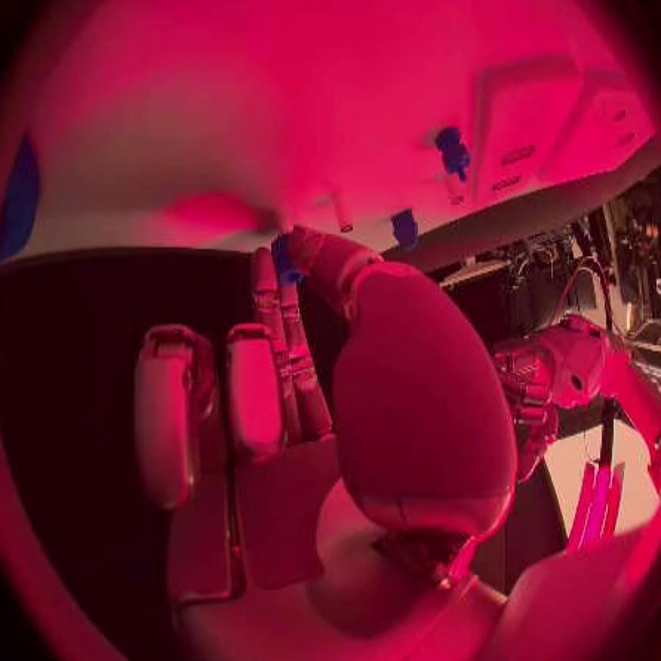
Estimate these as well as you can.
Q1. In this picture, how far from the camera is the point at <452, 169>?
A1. 7.5 cm, roughly.

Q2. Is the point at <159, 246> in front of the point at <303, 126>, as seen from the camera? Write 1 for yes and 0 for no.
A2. 0

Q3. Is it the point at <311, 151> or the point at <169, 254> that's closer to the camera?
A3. The point at <311, 151>, I think.

